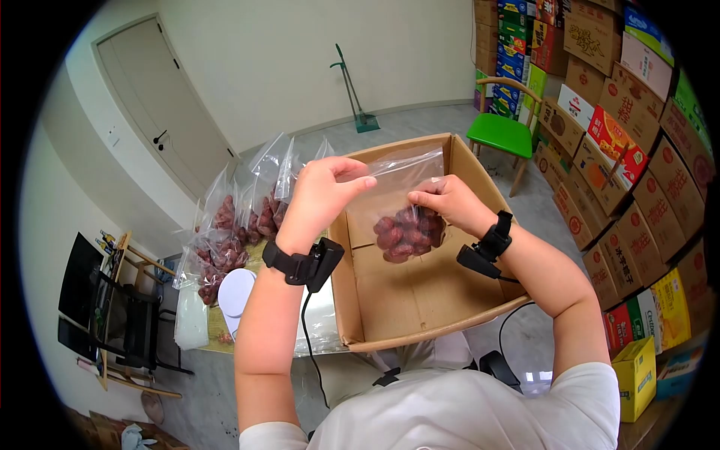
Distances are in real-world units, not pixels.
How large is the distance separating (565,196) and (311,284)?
1697 mm

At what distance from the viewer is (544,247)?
249mm

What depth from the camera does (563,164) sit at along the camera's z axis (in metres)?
1.155

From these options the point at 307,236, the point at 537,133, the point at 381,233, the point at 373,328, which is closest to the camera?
the point at 307,236

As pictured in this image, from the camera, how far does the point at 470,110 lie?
6.736ft

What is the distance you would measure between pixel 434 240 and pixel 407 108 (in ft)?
7.443

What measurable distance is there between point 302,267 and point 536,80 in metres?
1.946

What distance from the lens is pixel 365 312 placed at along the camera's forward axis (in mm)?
471

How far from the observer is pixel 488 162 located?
1640 mm

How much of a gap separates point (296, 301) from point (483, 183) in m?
0.409

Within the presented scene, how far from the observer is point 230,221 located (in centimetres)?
57.0

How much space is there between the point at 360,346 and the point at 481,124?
136.1 cm

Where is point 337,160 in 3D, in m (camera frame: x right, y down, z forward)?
(-0.040, -0.084, 0.256)

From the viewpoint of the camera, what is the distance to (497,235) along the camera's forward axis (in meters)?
0.275

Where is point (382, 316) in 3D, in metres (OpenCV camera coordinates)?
(0.022, 0.174, 0.463)

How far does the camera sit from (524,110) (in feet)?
4.704

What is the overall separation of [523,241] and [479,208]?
0.077 meters

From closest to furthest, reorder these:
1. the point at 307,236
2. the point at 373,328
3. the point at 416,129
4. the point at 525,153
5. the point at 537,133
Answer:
the point at 307,236, the point at 373,328, the point at 525,153, the point at 537,133, the point at 416,129

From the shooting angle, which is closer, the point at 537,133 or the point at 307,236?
the point at 307,236

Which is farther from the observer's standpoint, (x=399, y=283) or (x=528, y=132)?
(x=528, y=132)

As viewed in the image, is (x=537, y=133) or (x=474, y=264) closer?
(x=474, y=264)

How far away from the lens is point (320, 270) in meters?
0.283

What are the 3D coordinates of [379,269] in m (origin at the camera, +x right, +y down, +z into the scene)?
(0.015, 0.080, 0.507)
